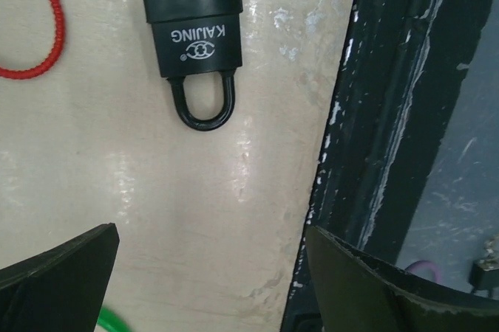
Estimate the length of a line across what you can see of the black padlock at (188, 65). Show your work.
Physical size ~ 5.0 cm
Endpoints: (159, 65), (241, 65)
Size in pixels = 241 - 159 = 82 px
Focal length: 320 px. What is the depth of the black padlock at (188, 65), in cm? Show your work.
Depth = focal length * physical size / size in pixels = 320 * 5.0 / 82 = 19.5 cm
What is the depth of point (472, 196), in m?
0.313
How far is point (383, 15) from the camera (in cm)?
22.7
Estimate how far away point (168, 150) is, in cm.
23.3
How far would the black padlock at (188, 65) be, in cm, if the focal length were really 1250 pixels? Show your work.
Depth = focal length * physical size / size in pixels = 1250 * 5.0 / 82 = 76.2 cm
